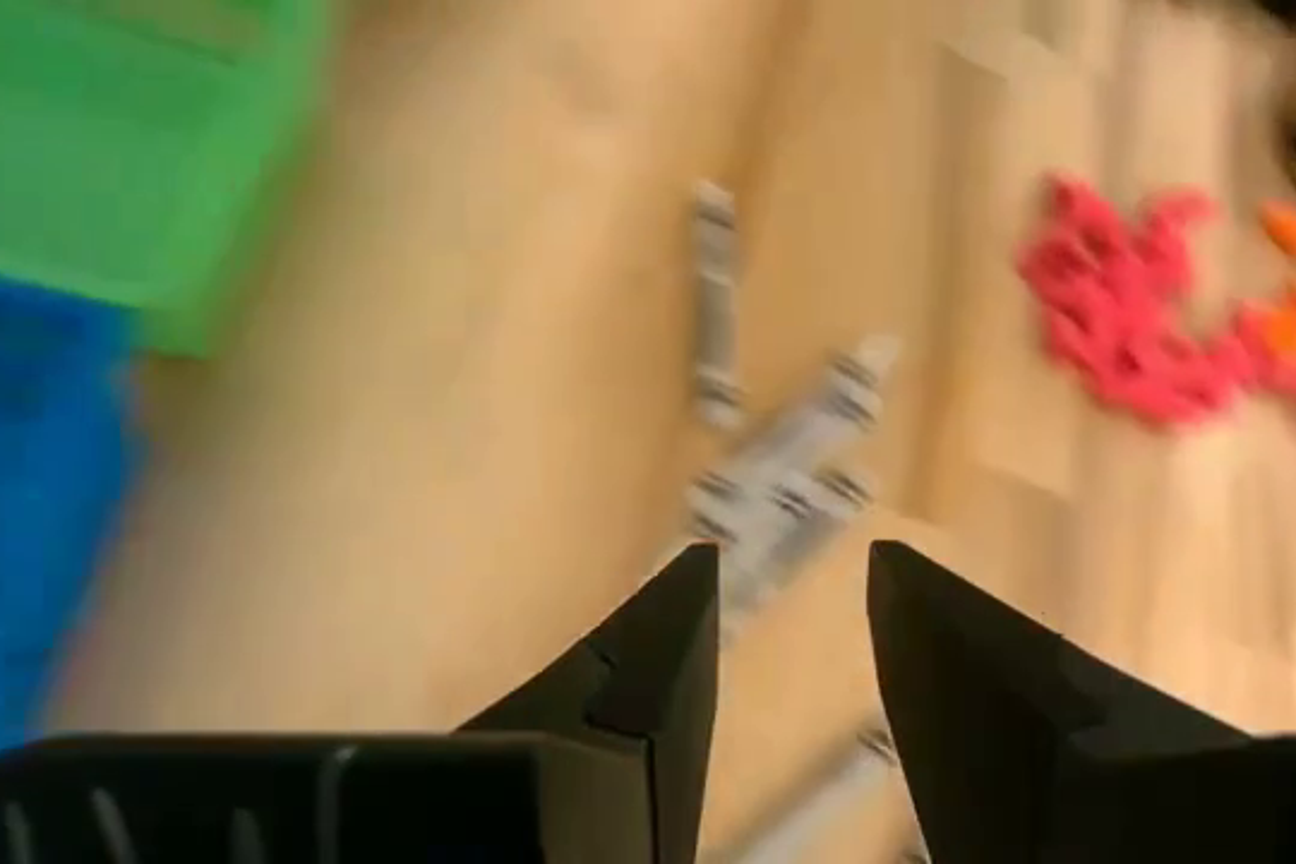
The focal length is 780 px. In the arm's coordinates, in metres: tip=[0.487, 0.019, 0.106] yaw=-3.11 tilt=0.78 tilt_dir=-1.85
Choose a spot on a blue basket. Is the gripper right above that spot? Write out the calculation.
Blue basket: at (49, 339)
Spot straight below the gripper: (646, 652)
Gap right in the image ≈ -0.128 m
Gap up in the image ≈ 0.047 m
Image right, in the arm's axes = (cos(yaw), sin(yaw)) = (cos(-3.11), sin(-3.11)) = (-1.000, -0.032)
Image up, in the arm's axes = (-sin(yaw), cos(yaw)) = (0.032, -1.000)
Move = gap right · image right + gap up · image up = -0.128 · (-1.000, -0.032) + 0.047 · (0.032, -1.000) = (0.130, -0.043) m
Target = tip + move = (0.487, 0.019) + (0.130, -0.043) = (0.617, -0.024) m
Length of the move = √(0.130² + (-0.043)²) = 0.137 m
Lined up (within 0.02 m)? 0.137 ≥ 0.02, so no
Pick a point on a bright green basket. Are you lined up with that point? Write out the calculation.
Bright green basket: at (140, 97)
Spot straight below the gripper: (646, 652)
Gap right in the image ≈ -0.149 m
Gap up in the image ≈ 0.140 m
Image right, in the arm's axes = (cos(yaw), sin(yaw)) = (cos(-3.11), sin(-3.11)) = (-1.000, -0.032)
Image up, in the arm's axes = (-sin(yaw), cos(yaw)) = (0.032, -1.000)
Move = gap right · image right + gap up · image up = -0.149 · (-1.000, -0.032) + 0.140 · (0.032, -1.000) = (0.153, -0.135) m
Target = tip + move = (0.487, 0.019) + (0.153, -0.135) = (0.640, -0.116) m
Length of the move = √(0.153² + (-0.135)²) = 0.204 m
Lined up (within 0.02 m)? 0.204 ≥ 0.02, so no
